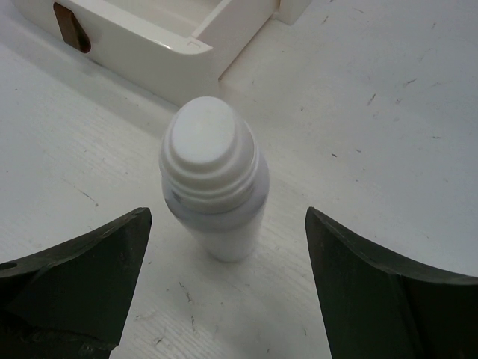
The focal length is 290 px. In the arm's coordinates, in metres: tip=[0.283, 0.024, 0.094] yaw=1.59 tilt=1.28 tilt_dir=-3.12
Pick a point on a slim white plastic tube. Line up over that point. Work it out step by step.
Slim white plastic tube: at (213, 164)
Spot straight below the gripper: (226, 216)
Error right in the picture ≈ 0.000 m
Error up in the picture ≈ -0.007 m (measured parallel to the ground, though from here the point appears above the landing spot)
Picture right, in the arm's axes = (cos(yaw), sin(yaw)) = (cos(1.59), sin(1.59)) = (-0.019, 1.000)
Picture up, in the arm's axes = (-sin(yaw), cos(yaw)) = (-1.000, -0.019)
Move = error right · picture right + error up · picture up = 0.000 · (-0.019, 1.000) + (-0.007) · (-1.000, -0.019) = (0.007, 0.000) m
Target = tip + move = (0.283, 0.024) + (0.007, 0.000) = (0.290, 0.024) m
Distance to move = √(0.007² + 0.000²) = 0.007 m
Lined up before moving (within 0.02 m)? 0.007 < 0.02, so yes
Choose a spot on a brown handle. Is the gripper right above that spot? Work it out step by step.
Brown handle: at (73, 34)
Spot straight below the gripper: (226, 216)
Error right in the picture ≈ -0.134 m
Error up in the picture ≈ 0.166 m
Picture right, in the arm's axes = (cos(yaw), sin(yaw)) = (cos(1.59), sin(1.59)) = (-0.019, 1.000)
Picture up, in the arm's axes = (-sin(yaw), cos(yaw)) = (-1.000, -0.019)
Move = error right · picture right + error up · picture up = -0.134 · (-0.019, 1.000) + 0.166 · (-1.000, -0.019) = (-0.163, -0.137) m
Target = tip + move = (0.283, 0.024) + (-0.163, -0.137) = (0.120, -0.113) m
Distance to move = √((-0.163)² + (-0.137)²) = 0.213 m
Lined up (within 0.02 m)? 0.213 ≥ 0.02, so no
